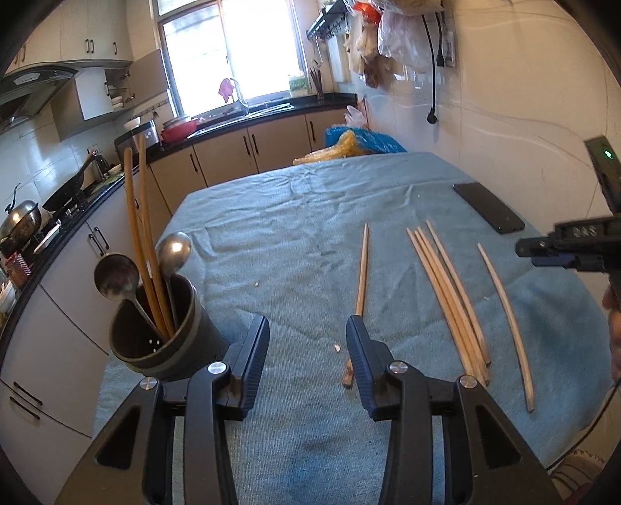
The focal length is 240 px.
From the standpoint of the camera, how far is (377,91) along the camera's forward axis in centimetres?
93.5

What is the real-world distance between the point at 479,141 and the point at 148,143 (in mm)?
1738

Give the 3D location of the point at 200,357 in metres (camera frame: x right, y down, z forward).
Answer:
(-0.077, 0.069, 0.148)

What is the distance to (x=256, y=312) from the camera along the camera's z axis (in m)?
0.257

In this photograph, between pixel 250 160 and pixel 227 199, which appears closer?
pixel 227 199

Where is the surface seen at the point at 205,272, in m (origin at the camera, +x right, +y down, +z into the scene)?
(-0.149, 0.017, 0.322)

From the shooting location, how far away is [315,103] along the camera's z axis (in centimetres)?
142.6

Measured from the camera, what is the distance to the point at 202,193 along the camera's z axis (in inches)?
22.08

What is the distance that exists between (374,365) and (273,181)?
517 mm

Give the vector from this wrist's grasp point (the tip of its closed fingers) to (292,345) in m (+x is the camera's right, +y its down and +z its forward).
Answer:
(-0.015, 0.048, 0.089)

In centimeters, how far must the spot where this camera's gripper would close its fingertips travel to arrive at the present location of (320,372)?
9.2

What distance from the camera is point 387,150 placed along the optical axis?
0.856 meters

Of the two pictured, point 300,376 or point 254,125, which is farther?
point 254,125

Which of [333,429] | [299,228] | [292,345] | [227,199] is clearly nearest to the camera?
[333,429]

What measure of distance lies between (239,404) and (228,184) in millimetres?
591

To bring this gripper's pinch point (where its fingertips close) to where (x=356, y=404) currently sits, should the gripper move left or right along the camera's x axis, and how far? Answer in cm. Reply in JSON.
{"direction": "right", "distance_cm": 3.9}

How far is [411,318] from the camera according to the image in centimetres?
22.2

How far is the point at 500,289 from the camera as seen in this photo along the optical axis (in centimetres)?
21.5

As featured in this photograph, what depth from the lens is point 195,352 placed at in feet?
0.467

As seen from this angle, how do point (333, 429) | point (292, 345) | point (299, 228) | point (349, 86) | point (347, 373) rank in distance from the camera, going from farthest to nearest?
point (349, 86)
point (299, 228)
point (292, 345)
point (347, 373)
point (333, 429)

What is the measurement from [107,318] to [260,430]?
1041 mm

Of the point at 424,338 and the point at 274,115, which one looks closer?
the point at 424,338

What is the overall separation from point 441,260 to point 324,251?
0.518 ft

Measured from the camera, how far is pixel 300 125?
1312 millimetres

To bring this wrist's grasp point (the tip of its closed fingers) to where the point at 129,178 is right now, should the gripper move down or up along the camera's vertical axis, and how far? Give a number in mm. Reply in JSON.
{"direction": "up", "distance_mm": 104}

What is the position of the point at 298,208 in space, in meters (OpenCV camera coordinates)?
(-0.017, -0.092, 0.416)

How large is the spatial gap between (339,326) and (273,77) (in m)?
2.104
